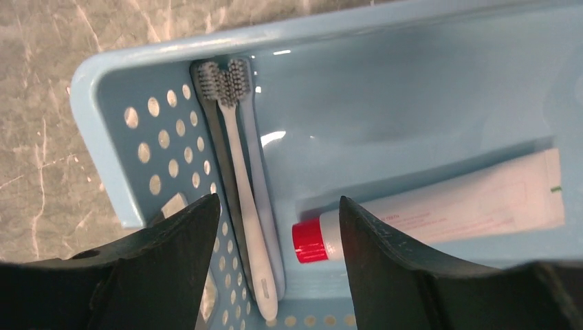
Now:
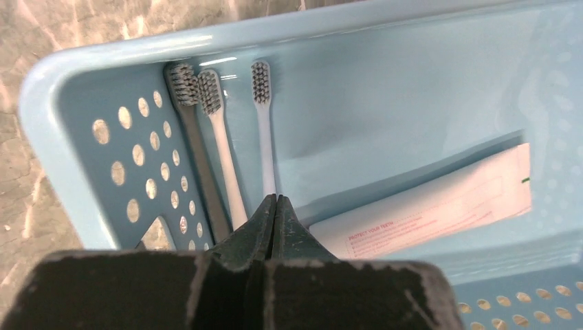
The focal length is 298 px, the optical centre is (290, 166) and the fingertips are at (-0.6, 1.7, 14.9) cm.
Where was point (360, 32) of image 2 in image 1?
[410, 27]
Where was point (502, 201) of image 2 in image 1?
[526, 209]
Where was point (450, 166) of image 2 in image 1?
[471, 167]
